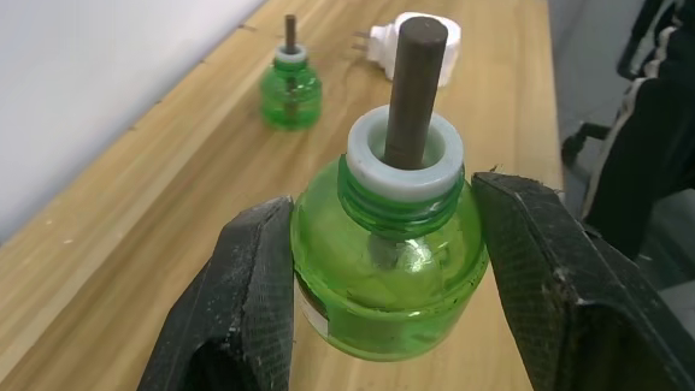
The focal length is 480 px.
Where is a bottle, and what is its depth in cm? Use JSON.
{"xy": [389, 259], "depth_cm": 8.9}
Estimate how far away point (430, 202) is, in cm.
8.1
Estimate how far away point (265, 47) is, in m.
0.40
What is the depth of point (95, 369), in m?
0.19
